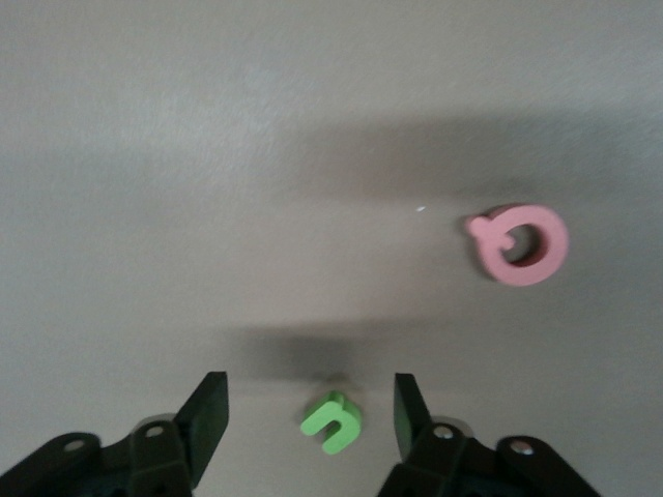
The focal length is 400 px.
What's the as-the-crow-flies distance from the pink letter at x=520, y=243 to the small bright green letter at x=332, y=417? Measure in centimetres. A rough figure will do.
I get 11 cm.
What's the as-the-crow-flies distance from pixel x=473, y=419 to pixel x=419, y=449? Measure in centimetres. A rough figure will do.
I get 10 cm.
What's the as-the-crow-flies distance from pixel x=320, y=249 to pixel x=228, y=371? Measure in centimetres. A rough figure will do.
I get 8 cm.
